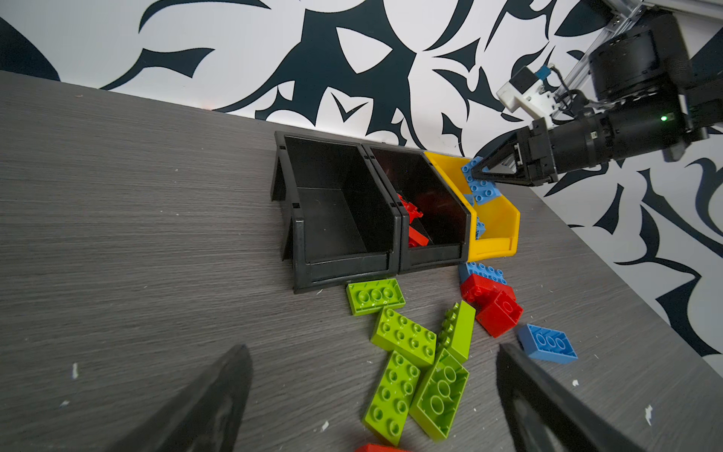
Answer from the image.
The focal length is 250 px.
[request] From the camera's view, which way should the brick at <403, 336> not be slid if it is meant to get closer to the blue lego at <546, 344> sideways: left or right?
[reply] left
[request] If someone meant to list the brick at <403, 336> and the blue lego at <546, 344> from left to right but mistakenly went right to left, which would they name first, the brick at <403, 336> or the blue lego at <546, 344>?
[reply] the blue lego
